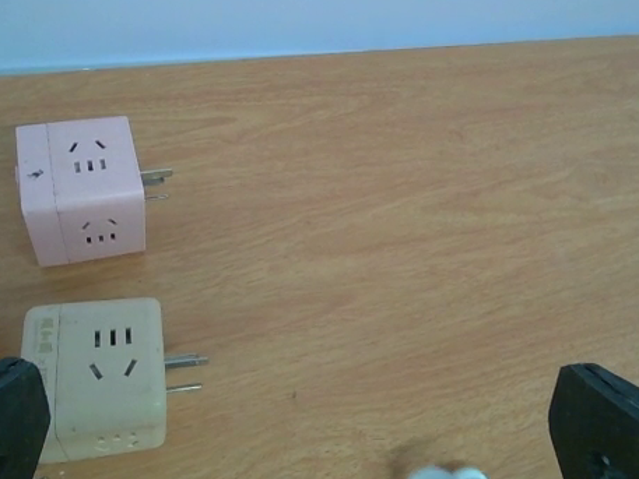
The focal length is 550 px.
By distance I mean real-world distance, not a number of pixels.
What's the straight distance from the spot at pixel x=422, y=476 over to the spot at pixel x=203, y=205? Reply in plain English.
The straight-line distance between the spot at pixel x=422, y=476 and the spot at pixel x=203, y=205 is 201 mm.

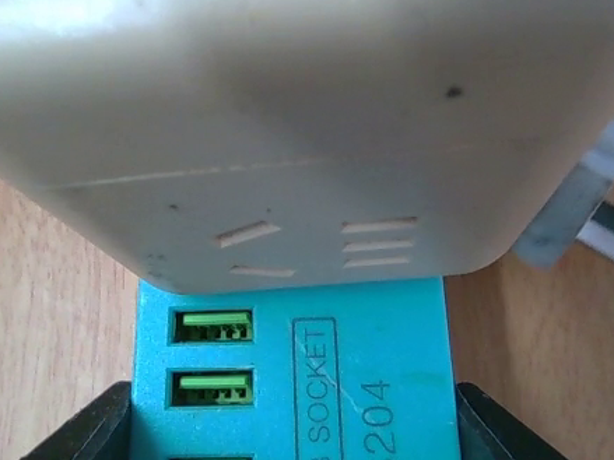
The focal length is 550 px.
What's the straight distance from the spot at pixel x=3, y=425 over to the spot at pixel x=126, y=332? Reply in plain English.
The straight-line distance between the spot at pixel x=3, y=425 and the spot at pixel x=126, y=332 is 34 mm.

